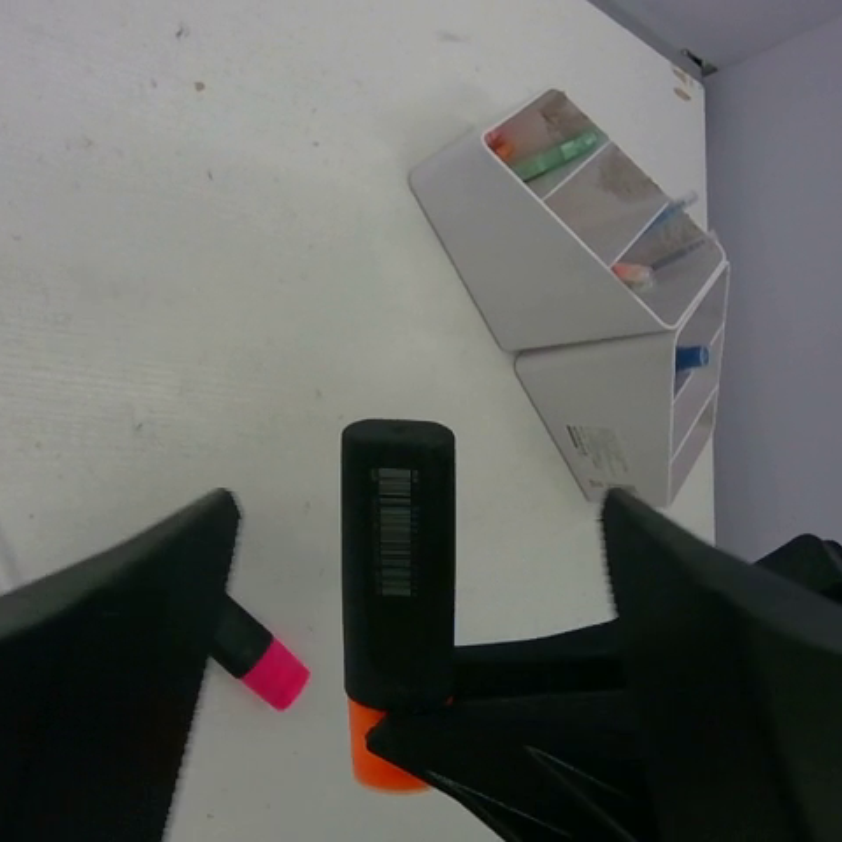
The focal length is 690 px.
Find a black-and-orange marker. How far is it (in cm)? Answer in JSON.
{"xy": [397, 463], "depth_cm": 14.1}
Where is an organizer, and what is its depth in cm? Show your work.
Position in the image: (534, 249)
Endpoints: (510, 352), (709, 235)
Size in the image = √((709 - 510)² + (352 - 235)²) = 231 px
True size ≈ 15.2 cm
Depth = focal length × true size / size in the image = 690 × 15.2 / 231 = 45.4 cm
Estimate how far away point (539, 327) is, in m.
0.46
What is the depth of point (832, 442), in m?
0.65
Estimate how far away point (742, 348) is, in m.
0.72
